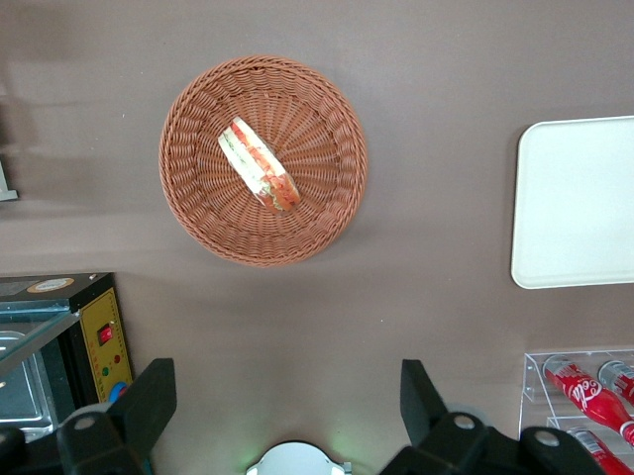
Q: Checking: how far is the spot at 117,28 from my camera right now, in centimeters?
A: It's 54.7cm away.
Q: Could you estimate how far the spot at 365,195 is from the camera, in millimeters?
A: Somewhere near 604mm.
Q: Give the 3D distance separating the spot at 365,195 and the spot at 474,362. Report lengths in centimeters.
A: I get 35.8cm.
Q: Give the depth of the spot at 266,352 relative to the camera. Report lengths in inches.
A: Looks like 26.6in.
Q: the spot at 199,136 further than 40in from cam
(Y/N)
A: N
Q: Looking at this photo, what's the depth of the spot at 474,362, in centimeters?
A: Somewhere near 67.7cm.
